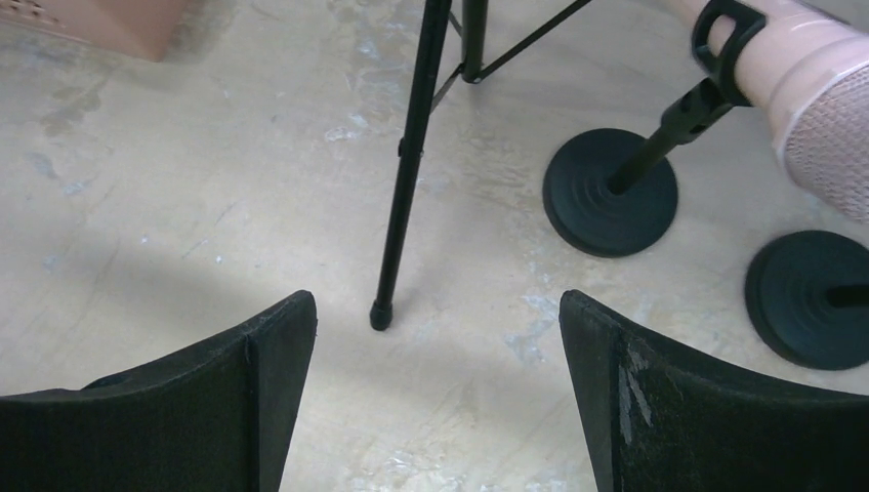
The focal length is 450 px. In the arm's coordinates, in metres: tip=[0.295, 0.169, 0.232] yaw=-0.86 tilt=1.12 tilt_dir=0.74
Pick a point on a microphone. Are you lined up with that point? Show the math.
Microphone: pixel (800, 72)
Spot straight below the gripper: (455, 333)
Gap right in the picture ≈ 0.119 m
Gap up in the picture ≈ 0.071 m
Picture right, in the arm's axes = (cos(yaw), sin(yaw)) = (cos(-0.86), sin(-0.86)) = (0.652, -0.758)
Picture up, in the arm's axes = (-sin(yaw), cos(yaw)) = (0.758, 0.652)
Move = gap right × picture right + gap up × picture up = 0.119 × (0.652, -0.758) + 0.071 × (0.758, 0.652) = (0.131, -0.044) m
Target = tip + move = (0.295, 0.169) + (0.131, -0.044) = (0.426, 0.125) m
Length of the move = √(0.131² + (-0.044)²) = 0.138 m
Lined up (within 0.02 m)? 0.138 ≥ 0.02, so no
